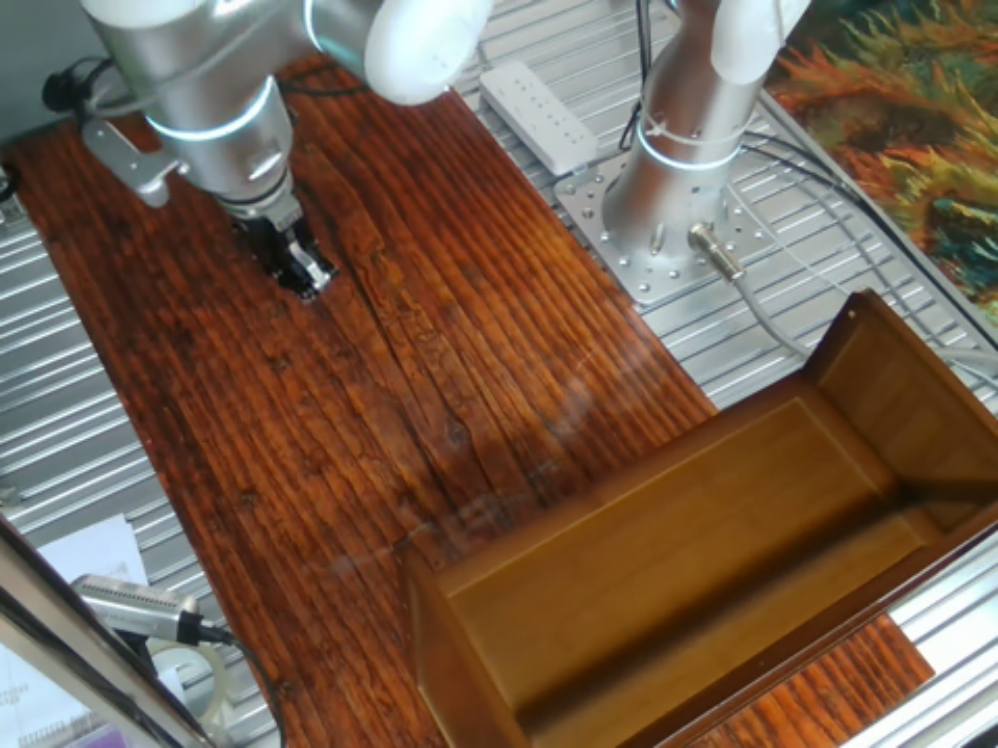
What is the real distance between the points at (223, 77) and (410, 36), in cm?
14.2
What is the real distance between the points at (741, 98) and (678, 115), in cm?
6.7
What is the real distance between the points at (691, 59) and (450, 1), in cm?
45.9
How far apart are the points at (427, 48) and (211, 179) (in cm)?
22.4
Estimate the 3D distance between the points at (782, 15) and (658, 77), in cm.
15.2
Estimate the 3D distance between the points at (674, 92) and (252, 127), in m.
0.513
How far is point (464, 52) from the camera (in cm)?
65.9
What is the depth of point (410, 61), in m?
0.624
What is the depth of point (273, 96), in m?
0.740
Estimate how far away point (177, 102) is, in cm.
66.5
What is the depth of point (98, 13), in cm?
59.8
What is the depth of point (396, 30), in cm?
60.8
